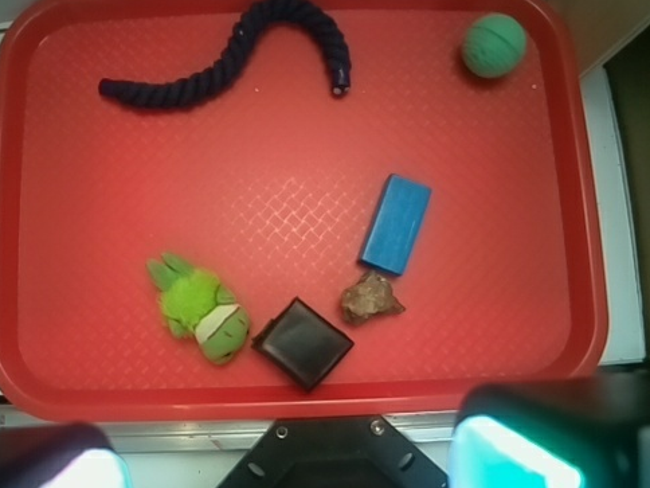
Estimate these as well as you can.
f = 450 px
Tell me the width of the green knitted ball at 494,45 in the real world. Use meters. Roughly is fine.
0.04 meters or so.
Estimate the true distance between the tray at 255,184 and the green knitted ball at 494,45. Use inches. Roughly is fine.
About 7 inches apart.
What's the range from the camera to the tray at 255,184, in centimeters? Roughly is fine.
Close to 29 centimeters.
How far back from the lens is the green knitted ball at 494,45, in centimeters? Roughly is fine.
Roughly 28 centimeters from the viewpoint.
